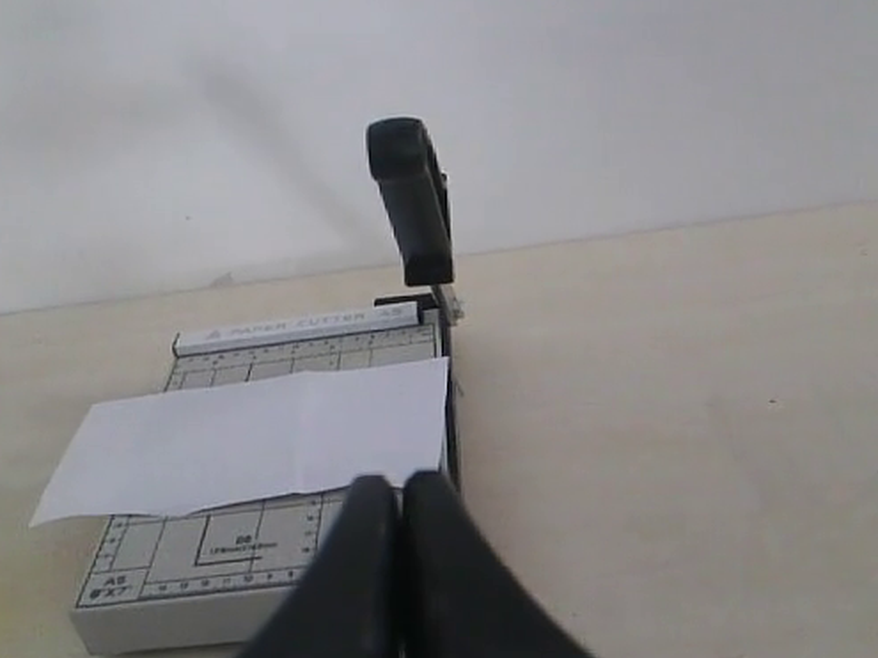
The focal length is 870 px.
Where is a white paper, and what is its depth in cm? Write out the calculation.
Pixel: (180, 453)
Edge pixels: (57, 469), (444, 416)
Apparent span = sqrt((444 - 57)**2 + (469 - 416)**2) = 391 px
True span ~ 21.7 cm
Depth = focal length * true span / apparent span = 870 * 21.7 / 391 = 48.3 cm
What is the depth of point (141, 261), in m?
0.717
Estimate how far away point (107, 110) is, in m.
0.645
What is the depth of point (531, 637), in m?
0.077
